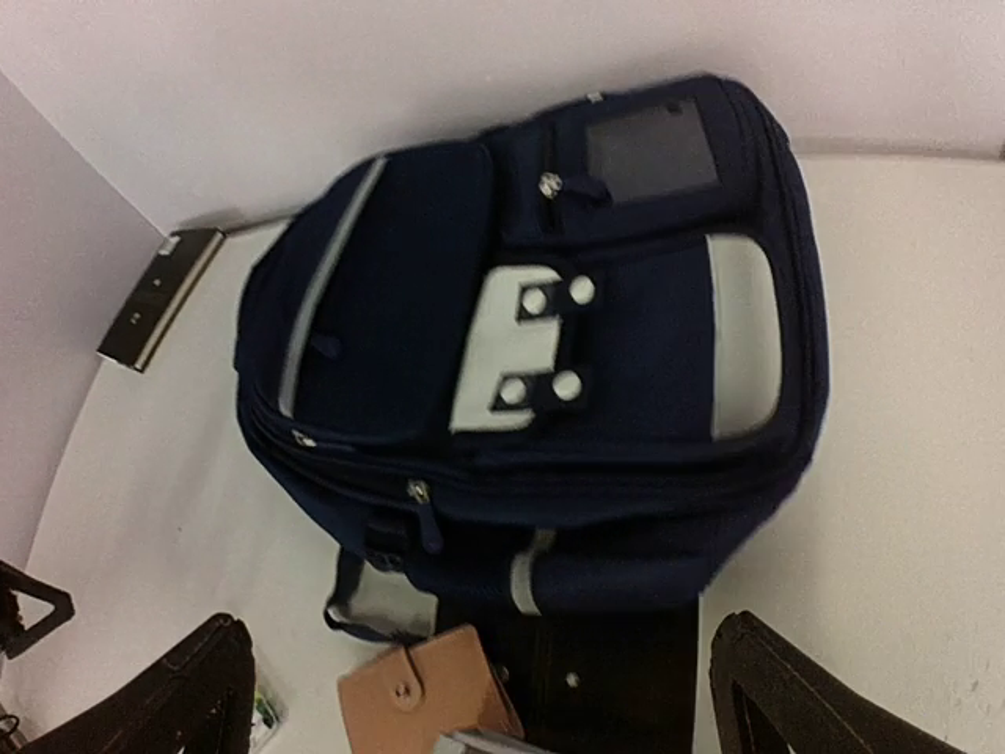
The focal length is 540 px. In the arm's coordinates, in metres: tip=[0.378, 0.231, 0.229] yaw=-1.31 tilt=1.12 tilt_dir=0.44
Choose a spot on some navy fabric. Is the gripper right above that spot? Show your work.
Navy fabric: pixel (650, 501)
Spot straight below the gripper: (632, 686)
Error right in the image: about 0.025 m
Error up in the image: about 0.081 m
Image right, in the arm's axes = (cos(yaw), sin(yaw)) = (cos(-1.31), sin(-1.31)) = (0.258, -0.966)
Image up, in the arm's axes = (-sin(yaw), cos(yaw)) = (0.966, 0.258)
Move = error right * image right + error up * image up = 0.025 * (0.258, -0.966) + 0.081 * (0.966, 0.258) = (0.085, -0.003) m
New position = tip + move = (0.378, 0.231) + (0.085, -0.003) = (0.463, 0.228) m
Distance to move = sqrt(0.085^2 + (-0.003)^2) = 0.085 m
Lined up (within 0.02 m)? 0.085 >= 0.02, so no
